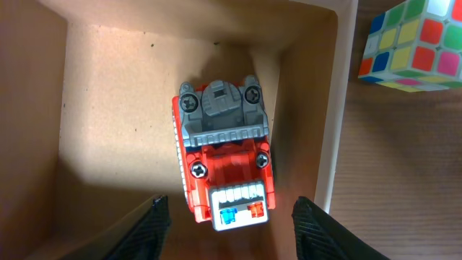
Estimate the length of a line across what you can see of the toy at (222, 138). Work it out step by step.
Real size ~ 8.9 cm
Endpoints: (215, 80), (234, 227)
Apparent size = sqrt((234 - 215)**2 + (227 - 80)**2) = 148 px
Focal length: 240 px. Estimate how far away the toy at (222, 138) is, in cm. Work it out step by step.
Depth = focal length * real size / apparent size = 240 * 8.9 / 148 = 14.4 cm
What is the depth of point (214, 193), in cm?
13.4
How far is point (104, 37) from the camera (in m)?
0.192
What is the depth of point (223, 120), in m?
0.148
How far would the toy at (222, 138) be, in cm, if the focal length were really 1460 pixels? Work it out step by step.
Depth = focal length * real size / apparent size = 1460 * 8.9 / 148 = 87.8 cm
